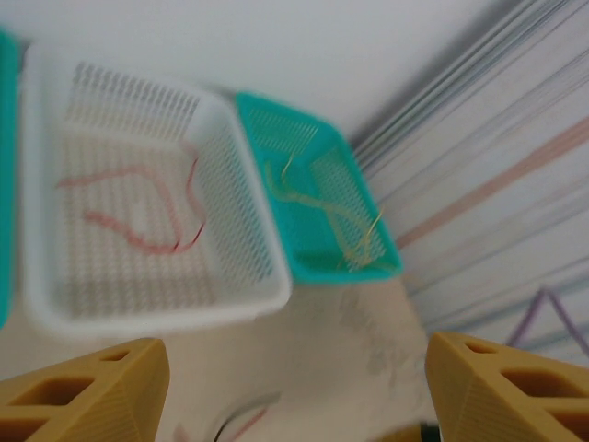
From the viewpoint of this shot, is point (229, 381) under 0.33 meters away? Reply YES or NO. NO
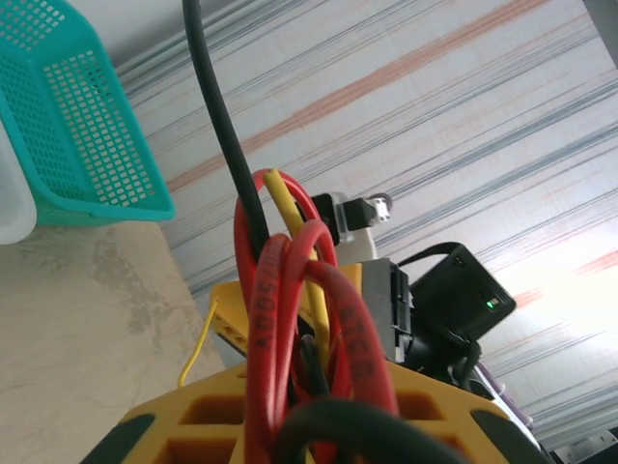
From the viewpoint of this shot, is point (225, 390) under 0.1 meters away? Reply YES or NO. YES
